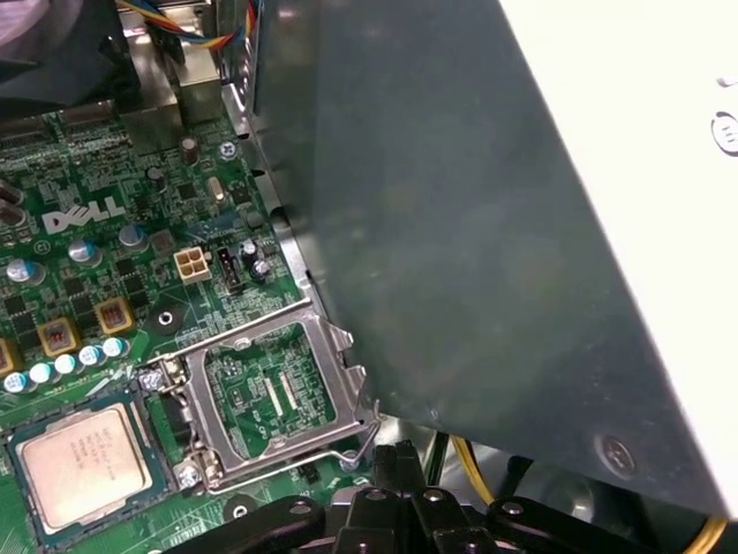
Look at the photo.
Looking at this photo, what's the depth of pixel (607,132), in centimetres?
5 cm
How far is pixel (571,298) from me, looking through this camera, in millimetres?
60 mm
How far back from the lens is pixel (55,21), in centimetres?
11 cm
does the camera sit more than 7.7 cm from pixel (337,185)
yes
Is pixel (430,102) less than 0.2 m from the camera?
yes
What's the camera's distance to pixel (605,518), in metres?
0.22 m
